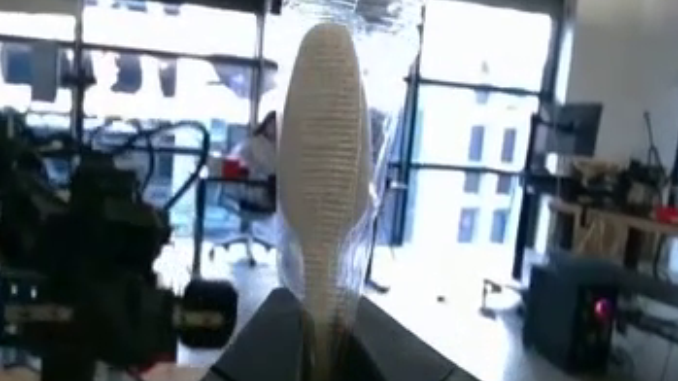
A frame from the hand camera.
How far is the spot at [478, 6] from me, looking through this camera in centimeters? around 496 centimetres
closer one? the spot at [659, 366] / the wrapped toothbrush at pixel [325, 162] the wrapped toothbrush at pixel [325, 162]
Please report the distance between the lens and the spot at [373, 337]. Answer in centimeters. around 8 centimetres
Please give distance of the wrapped toothbrush at pixel [325, 162] from the spot at [659, 366]. Answer in centimeters. around 368 centimetres
For this image, is the spot at [251, 242] less than 300 centimetres away from the camera? no
Depth of the spot at [614, 275] from the viewer in centimeters? around 331 centimetres
From this vantage point, how far off is the spot at [638, 255] in centimeters? around 350 centimetres
How far into the scene is the spot at [669, 304], counting from the camera in centimeters? around 317 centimetres
